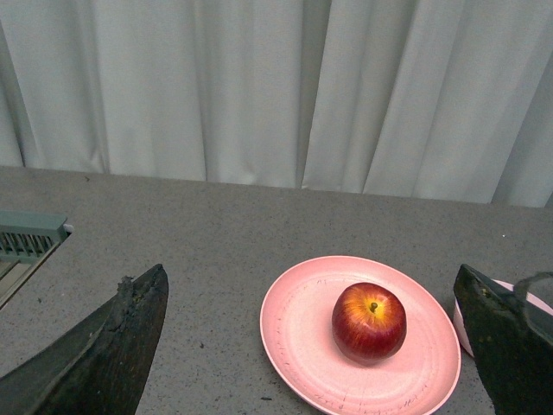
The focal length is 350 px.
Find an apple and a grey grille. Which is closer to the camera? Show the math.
Apple: pixel (369, 322), depth ≈ 34.4 cm
Grey grille: pixel (26, 238), depth ≈ 58.9 cm
Comparison: 34.4 < 58.9
Closer to the camera: apple
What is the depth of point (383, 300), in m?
0.365
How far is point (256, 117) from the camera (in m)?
0.642
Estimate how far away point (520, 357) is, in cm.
7.5
